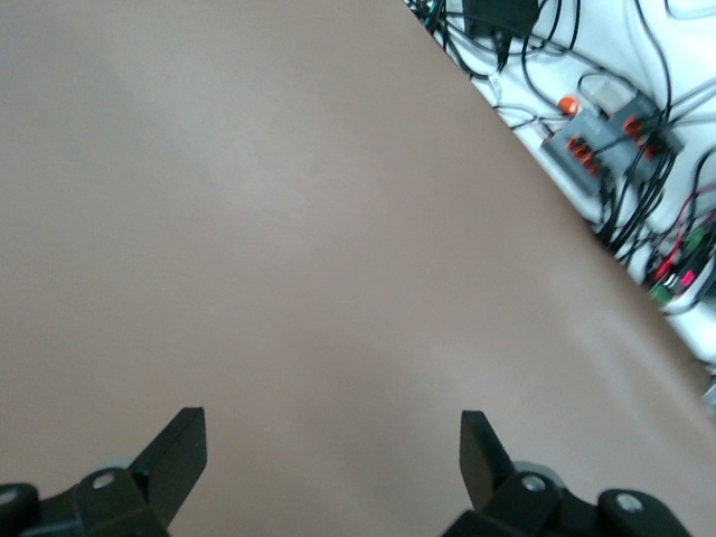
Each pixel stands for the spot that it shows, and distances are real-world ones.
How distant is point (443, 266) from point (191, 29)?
0.403 meters

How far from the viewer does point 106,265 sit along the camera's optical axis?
492mm

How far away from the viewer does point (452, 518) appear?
0.535 m

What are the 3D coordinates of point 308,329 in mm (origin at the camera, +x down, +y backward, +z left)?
(66, -514, 63)

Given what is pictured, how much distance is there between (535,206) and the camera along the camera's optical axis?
1.803ft

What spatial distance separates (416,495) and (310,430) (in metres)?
0.155

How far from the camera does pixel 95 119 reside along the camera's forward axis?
485mm

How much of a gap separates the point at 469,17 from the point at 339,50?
7.03 inches

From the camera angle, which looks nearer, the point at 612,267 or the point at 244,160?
the point at 244,160

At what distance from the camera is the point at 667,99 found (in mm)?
548

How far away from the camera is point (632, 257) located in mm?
575

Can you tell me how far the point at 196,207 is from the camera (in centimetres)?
49.7

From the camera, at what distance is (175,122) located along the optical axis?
0.493 metres

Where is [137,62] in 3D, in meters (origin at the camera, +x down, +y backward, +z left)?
(-0.240, -0.488, 0.255)

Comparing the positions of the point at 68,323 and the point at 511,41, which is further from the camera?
the point at 511,41

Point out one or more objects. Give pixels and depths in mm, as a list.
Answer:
- power strip (604, 140): 552 mm

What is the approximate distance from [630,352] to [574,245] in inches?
6.30

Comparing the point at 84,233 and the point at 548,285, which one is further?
the point at 548,285
